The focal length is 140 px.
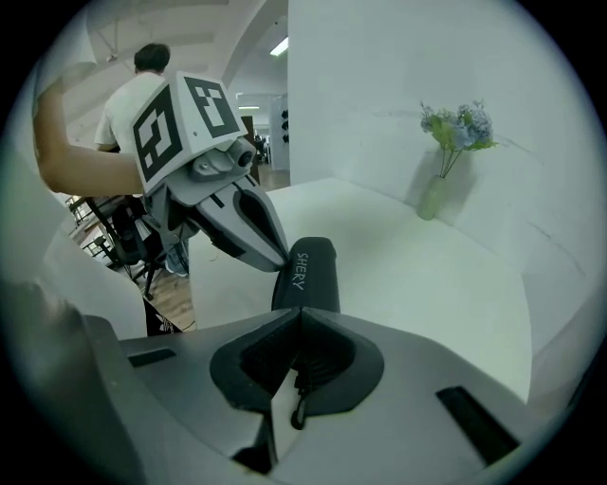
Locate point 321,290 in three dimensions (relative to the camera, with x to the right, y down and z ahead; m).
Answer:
(0.017, 0.050, 0.133)

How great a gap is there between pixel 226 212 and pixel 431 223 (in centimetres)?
47.2

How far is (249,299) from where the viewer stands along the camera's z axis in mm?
171

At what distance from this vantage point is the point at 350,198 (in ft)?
1.434

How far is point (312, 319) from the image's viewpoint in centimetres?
9.1

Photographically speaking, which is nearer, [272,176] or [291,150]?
[291,150]

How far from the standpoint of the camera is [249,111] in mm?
3258

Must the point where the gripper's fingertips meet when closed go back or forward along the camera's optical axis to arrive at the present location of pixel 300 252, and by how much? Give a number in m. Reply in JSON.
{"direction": "forward", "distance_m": 0.053}

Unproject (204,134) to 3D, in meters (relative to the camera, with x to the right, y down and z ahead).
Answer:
(-0.063, -0.066, 0.069)

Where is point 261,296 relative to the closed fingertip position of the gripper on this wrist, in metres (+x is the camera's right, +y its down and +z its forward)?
(-0.047, 0.023, 0.070)

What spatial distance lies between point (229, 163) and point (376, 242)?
0.890 feet

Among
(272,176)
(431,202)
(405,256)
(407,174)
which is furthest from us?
(272,176)

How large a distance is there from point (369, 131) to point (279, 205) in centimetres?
42.3

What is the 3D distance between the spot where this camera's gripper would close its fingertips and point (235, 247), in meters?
0.069

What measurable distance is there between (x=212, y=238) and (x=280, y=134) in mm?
5030

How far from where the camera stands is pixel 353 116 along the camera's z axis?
438 millimetres

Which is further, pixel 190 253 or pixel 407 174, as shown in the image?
pixel 407 174

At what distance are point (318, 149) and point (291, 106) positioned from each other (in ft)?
1.216

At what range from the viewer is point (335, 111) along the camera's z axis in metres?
0.488

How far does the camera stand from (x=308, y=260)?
15.1cm

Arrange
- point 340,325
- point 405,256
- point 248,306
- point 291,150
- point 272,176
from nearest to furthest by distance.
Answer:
point 340,325
point 248,306
point 405,256
point 291,150
point 272,176

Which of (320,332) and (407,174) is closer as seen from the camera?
(320,332)

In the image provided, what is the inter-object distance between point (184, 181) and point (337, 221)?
0.299 meters

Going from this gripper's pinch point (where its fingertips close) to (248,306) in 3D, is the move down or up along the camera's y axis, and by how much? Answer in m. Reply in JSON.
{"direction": "down", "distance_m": 0.033}

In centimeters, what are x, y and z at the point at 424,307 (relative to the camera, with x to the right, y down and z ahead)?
(16.9, 9.7, 15.3)

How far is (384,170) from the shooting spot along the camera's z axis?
0.438 m

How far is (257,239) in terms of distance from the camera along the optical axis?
0.420ft
